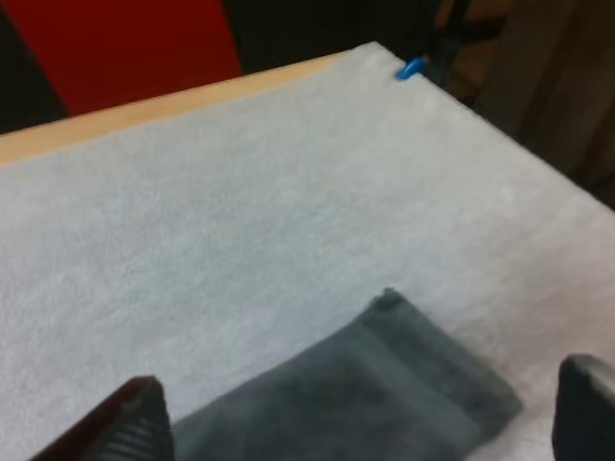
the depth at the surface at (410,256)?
About 59.1 centimeters.
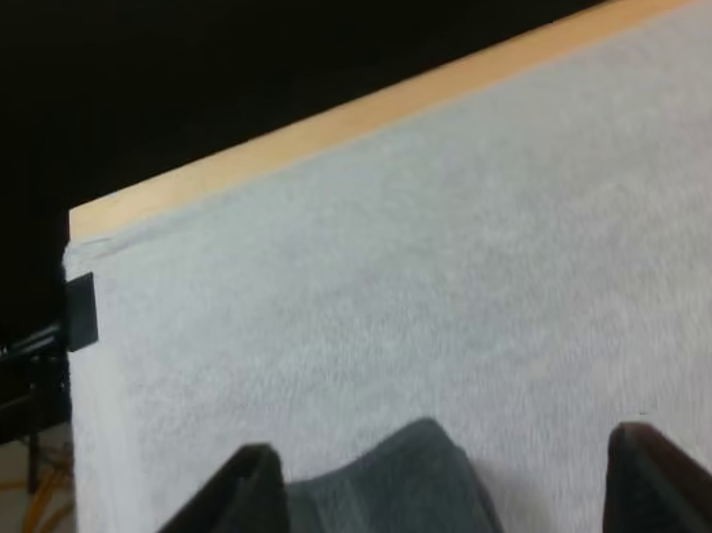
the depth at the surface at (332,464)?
About 50.7 centimeters.
